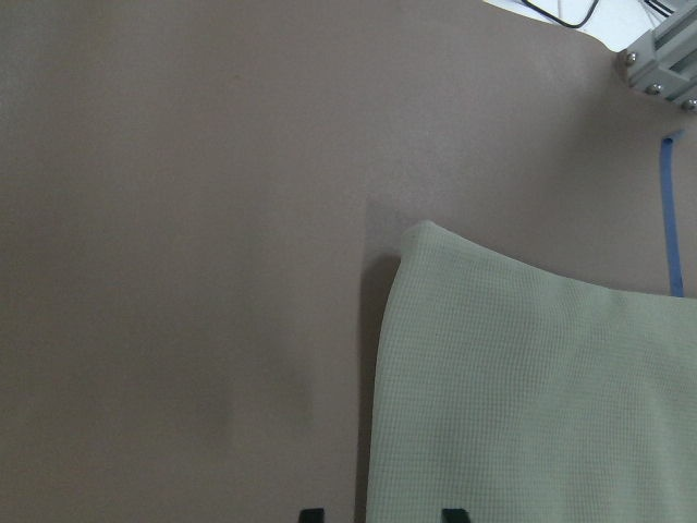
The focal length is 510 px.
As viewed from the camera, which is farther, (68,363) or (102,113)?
(102,113)

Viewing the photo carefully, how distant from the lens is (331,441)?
21.6 cm

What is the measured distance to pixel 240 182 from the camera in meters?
0.238

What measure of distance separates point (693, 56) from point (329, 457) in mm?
325

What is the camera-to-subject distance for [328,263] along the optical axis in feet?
0.788

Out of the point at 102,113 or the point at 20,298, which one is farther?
the point at 102,113

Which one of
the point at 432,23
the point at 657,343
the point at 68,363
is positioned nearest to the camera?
the point at 68,363

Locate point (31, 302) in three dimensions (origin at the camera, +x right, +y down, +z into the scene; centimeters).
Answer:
(-12.3, 1.5, 19.6)

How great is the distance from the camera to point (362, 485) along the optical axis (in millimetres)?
215

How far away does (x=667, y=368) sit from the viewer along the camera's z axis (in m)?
0.284

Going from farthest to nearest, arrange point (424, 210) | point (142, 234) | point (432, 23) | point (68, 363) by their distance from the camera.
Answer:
point (432, 23), point (424, 210), point (142, 234), point (68, 363)

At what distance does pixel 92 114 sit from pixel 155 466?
15.3cm

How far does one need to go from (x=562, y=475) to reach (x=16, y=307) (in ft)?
0.821

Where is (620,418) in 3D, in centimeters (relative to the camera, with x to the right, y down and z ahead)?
(14.2, 8.1, 26.4)

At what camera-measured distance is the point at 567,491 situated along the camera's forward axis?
0.791 ft

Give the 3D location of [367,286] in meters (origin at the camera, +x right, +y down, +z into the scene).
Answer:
(0.009, 0.010, 0.243)

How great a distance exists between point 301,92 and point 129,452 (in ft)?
0.609

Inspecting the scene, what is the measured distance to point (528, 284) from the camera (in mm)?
270

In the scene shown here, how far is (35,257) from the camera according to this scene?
0.201 metres

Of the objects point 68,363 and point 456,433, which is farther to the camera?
point 456,433

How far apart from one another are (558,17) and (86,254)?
1.690ft

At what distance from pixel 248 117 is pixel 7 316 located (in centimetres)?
13.5

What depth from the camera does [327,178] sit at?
25.4 cm
